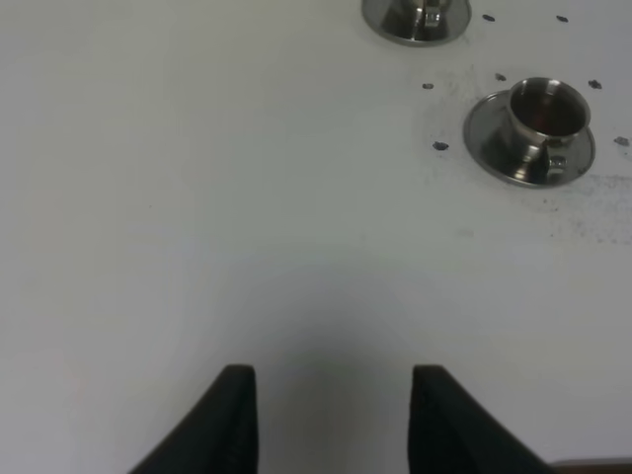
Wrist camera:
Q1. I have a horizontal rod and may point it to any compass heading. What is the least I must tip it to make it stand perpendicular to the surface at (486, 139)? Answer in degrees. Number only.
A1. 59

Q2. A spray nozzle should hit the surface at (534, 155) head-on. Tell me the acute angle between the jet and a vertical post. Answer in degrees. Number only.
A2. 79

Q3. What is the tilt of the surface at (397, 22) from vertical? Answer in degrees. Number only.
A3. 61

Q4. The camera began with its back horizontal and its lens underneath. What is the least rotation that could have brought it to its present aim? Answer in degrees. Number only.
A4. 31

